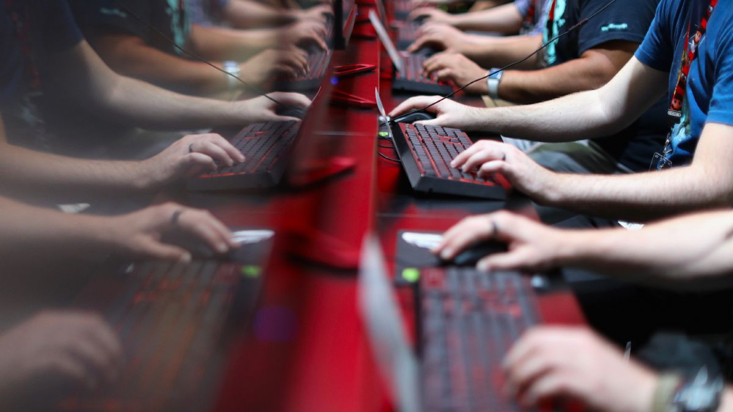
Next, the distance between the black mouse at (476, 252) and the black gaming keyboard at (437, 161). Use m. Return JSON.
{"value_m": 0.335}
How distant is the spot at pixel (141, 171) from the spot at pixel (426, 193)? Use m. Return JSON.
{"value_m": 0.573}
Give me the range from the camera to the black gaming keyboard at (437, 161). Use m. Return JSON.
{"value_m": 1.208}
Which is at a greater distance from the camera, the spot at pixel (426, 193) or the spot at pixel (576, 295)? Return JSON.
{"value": "spot at pixel (426, 193)"}
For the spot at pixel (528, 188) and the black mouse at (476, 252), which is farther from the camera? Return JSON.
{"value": "spot at pixel (528, 188)"}
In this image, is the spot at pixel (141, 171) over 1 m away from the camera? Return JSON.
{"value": false}
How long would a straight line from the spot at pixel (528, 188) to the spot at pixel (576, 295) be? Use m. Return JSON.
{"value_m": 0.361}
